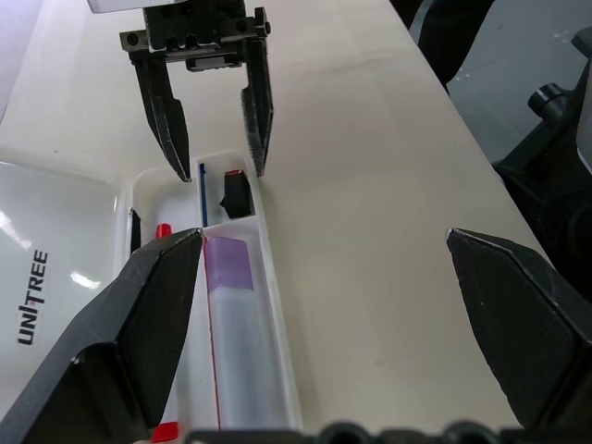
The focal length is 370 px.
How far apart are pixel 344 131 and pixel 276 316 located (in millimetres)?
151

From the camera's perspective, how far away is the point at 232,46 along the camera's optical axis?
0.630 feet

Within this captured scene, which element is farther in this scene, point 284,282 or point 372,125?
point 372,125

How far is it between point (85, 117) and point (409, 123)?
10.93 inches

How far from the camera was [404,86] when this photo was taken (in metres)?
0.299

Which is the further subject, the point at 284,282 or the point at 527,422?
the point at 284,282

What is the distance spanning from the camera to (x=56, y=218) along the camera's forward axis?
22.0cm

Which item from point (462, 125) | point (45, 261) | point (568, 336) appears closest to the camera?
point (568, 336)

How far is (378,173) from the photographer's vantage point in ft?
0.837

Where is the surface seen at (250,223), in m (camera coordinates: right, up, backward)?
(-0.030, 0.000, -0.240)

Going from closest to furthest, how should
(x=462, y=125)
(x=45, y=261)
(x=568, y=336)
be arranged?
1. (x=568, y=336)
2. (x=45, y=261)
3. (x=462, y=125)

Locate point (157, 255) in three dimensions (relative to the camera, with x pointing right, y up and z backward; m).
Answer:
(-0.029, -0.007, -0.078)

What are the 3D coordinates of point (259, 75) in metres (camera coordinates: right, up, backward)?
(-0.020, 0.080, -0.198)

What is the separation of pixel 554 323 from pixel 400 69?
0.292 metres

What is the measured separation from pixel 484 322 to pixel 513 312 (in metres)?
0.012

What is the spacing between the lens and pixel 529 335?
0.228ft

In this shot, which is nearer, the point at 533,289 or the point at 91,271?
the point at 533,289

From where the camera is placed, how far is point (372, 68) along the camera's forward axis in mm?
315

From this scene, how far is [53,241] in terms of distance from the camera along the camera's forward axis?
21.1 cm

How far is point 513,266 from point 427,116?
0.230 meters

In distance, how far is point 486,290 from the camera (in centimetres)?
8.5

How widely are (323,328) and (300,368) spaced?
25mm

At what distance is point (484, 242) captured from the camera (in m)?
0.087
